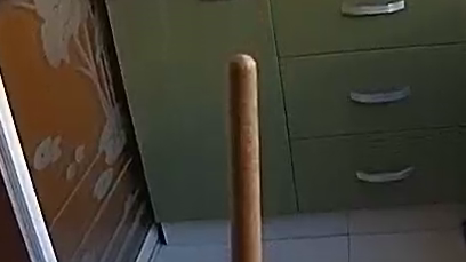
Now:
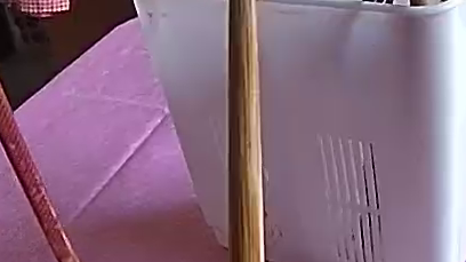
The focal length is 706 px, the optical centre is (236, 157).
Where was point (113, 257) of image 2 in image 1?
out of view
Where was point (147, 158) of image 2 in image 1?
out of view
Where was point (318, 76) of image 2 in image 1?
out of view
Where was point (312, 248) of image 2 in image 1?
out of view
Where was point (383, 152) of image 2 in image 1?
out of view
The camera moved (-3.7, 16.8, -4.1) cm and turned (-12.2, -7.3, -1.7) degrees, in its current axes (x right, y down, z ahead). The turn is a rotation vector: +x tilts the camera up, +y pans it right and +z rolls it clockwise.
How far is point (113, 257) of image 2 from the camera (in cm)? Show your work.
Match in image 1: out of view, so can't triangulate
Estimated depth ~ 38.9 cm
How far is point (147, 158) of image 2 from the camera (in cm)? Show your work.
Match in image 1: out of view, so can't triangulate
Estimated depth ~ 46.0 cm
